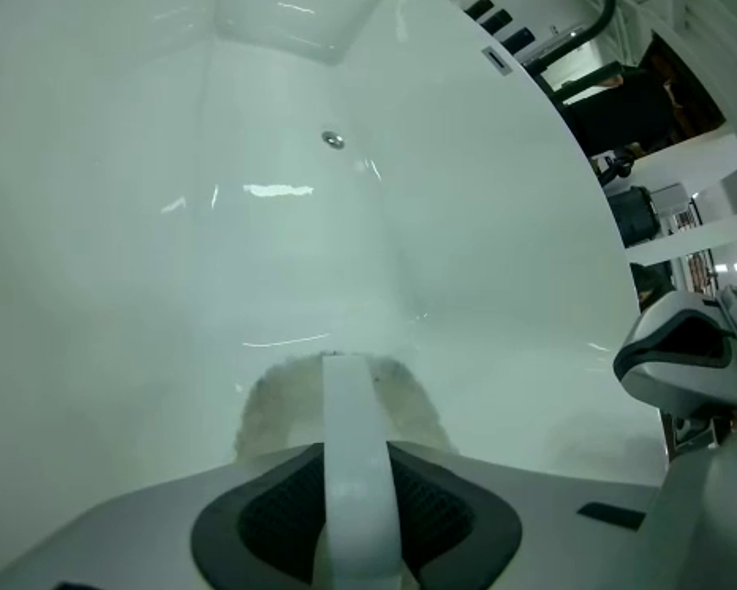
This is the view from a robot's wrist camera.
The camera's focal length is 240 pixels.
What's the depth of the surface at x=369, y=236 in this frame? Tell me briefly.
From the viewpoint of this photo, the surface at x=369, y=236 is 21.9in away.
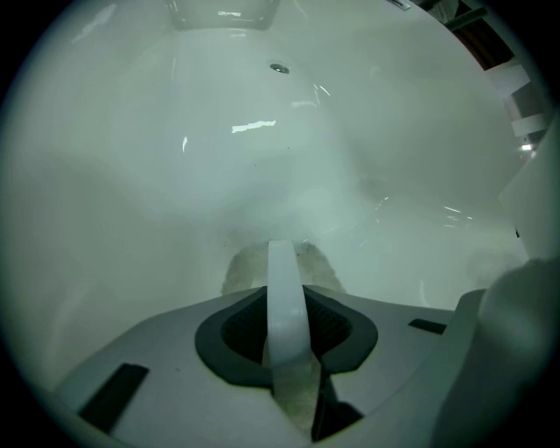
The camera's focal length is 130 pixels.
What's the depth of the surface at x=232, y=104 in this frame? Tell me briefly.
From the viewpoint of this photo, the surface at x=232, y=104 is 8.2in away.
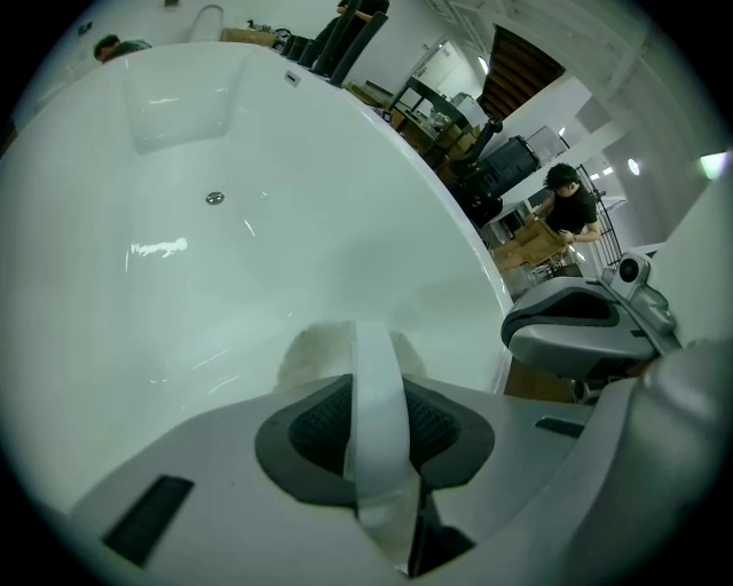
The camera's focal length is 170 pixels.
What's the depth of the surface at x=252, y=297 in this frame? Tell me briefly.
From the viewpoint of this photo, the surface at x=252, y=297 is 16.9in away.
